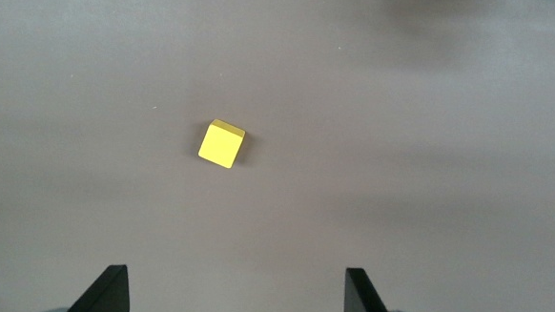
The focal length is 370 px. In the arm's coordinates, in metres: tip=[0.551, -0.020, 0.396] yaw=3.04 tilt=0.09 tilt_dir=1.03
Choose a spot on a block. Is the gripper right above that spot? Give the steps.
Block: pixel (221, 144)
Going straight down, the gripper lands at: (264, 130)
Offset right in the picture ≈ -0.059 m
Offset up in the picture ≈ -0.012 m
Picture right, in the arm's axes = (cos(yaw), sin(yaw)) = (cos(3.04), sin(3.04)) = (-0.995, 0.101)
Picture up, in the arm's axes = (-sin(yaw), cos(yaw)) = (-0.101, -0.995)
Move = offset right × picture right + offset up × picture up = -0.059 × (-0.995, 0.101) + (-0.012) × (-0.101, -0.995) = (0.060, 0.006) m
Goal = tip + move = (0.551, -0.020) + (0.060, 0.006) = (0.611, -0.014) m
Length of the move = √(0.060² + 0.006²) = 0.060 m
Lined up (within 0.02 m)? 0.060 ≥ 0.02, so no
